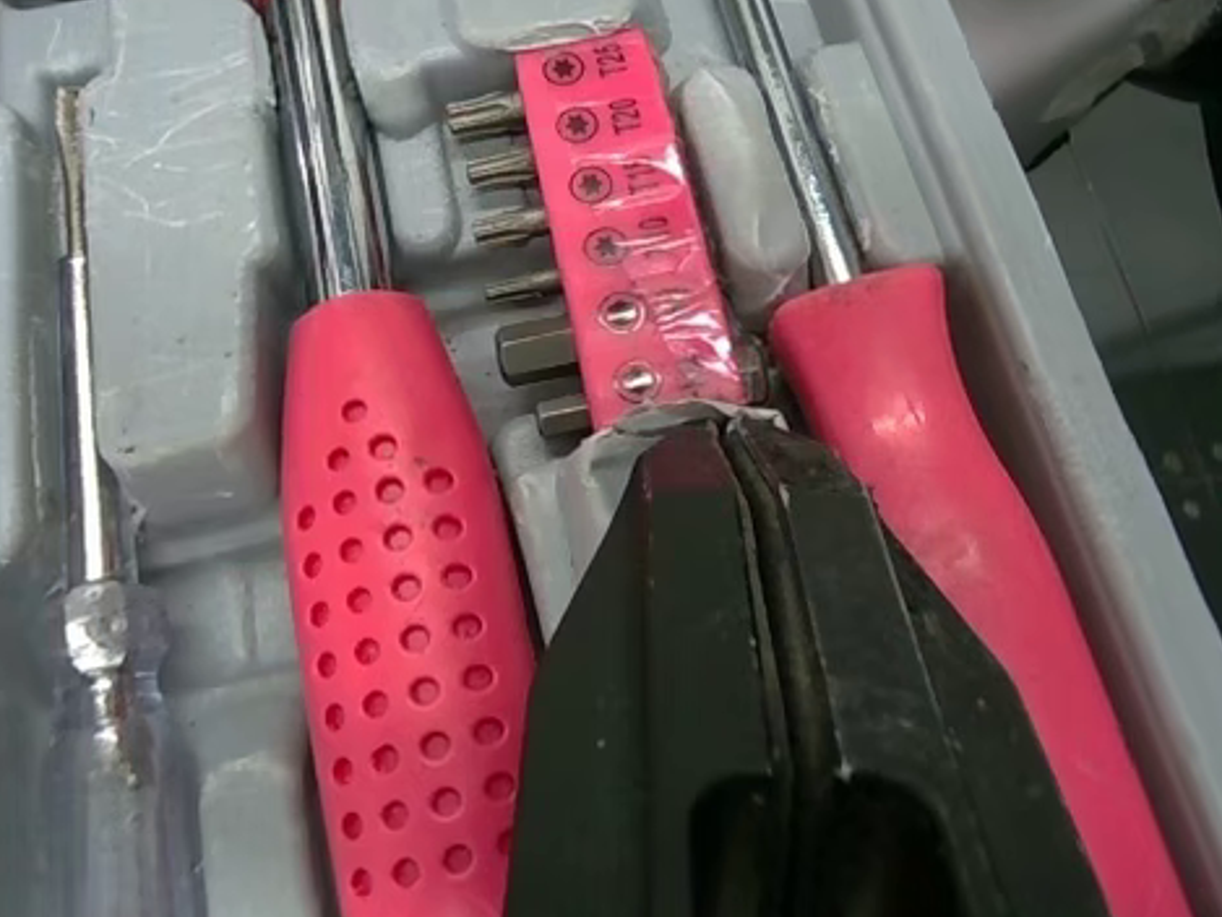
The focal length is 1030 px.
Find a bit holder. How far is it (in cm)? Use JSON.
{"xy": [613, 225], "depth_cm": 10.9}
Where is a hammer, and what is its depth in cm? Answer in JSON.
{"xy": [319, 173], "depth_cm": 11.4}
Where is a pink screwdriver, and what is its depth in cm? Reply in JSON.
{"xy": [947, 457], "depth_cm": 9.7}
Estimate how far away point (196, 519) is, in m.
0.105
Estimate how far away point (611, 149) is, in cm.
11.3
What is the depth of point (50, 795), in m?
0.092
